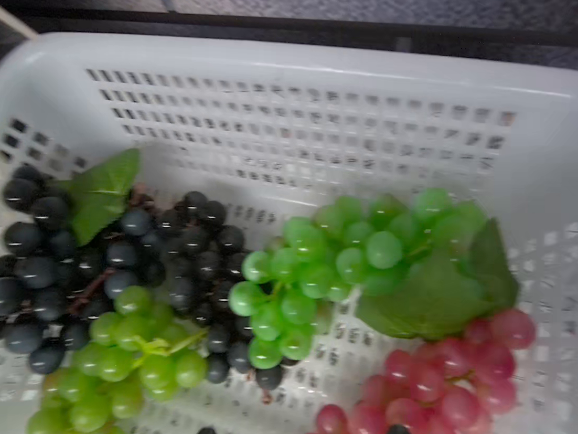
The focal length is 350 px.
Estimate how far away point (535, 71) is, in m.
0.154
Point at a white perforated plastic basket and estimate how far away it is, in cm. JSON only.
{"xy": [280, 127], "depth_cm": 22.1}
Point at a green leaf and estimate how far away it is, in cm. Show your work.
Location: (437, 300)
Opposite edges: (382, 332), (468, 276)
Apparent size = √((468 − 382)² + (332 − 276)²) = 103 px
Real size ≈ 5.6 cm
Depth = focal length × real size / apparent size = 350 × 5.6 / 103 = 19.0 cm
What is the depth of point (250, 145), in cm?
24.0
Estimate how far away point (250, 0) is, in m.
0.286
